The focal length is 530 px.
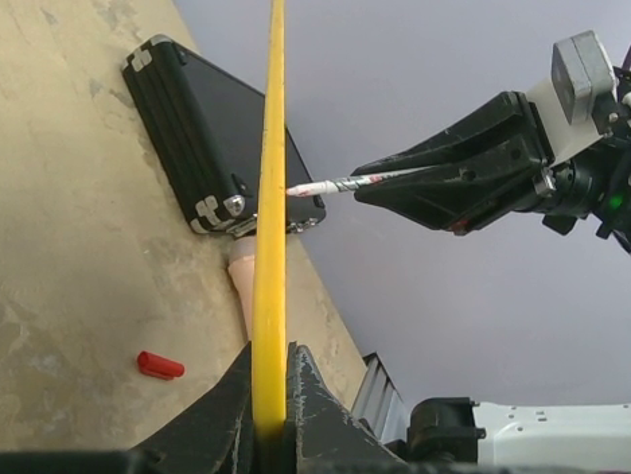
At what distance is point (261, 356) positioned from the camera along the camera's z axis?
0.10 meters

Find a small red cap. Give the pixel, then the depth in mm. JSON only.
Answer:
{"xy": [159, 366], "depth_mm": 381}

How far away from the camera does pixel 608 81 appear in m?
0.31

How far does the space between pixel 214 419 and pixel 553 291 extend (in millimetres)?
779

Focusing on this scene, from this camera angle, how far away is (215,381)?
0.347 feet

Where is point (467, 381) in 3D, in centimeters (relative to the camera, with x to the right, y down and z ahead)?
(24.2, 23.1, 82.5)

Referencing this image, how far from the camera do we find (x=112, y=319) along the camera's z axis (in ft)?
1.22

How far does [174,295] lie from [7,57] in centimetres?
22.7

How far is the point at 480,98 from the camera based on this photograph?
2.482ft

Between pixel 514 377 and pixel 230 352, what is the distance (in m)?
0.78

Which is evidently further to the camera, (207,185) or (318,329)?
(318,329)

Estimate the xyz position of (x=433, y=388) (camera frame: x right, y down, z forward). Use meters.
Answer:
(0.193, 0.246, 0.841)

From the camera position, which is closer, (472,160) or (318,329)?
(472,160)

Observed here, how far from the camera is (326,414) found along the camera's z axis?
0.302ft

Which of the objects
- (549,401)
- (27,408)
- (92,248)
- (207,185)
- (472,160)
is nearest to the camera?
(27,408)

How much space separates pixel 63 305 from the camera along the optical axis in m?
0.34

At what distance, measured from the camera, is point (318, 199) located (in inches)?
30.20
